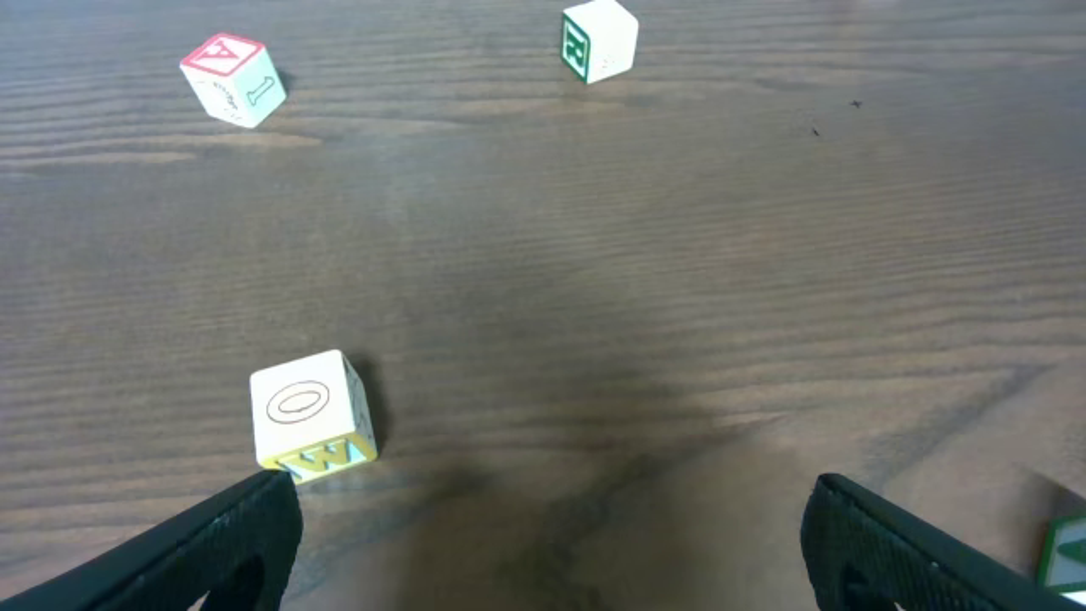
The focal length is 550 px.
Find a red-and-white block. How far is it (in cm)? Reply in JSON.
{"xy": [228, 68], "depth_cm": 26.1}
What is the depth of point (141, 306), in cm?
22.4
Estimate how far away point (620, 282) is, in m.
0.235
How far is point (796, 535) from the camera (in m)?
0.181
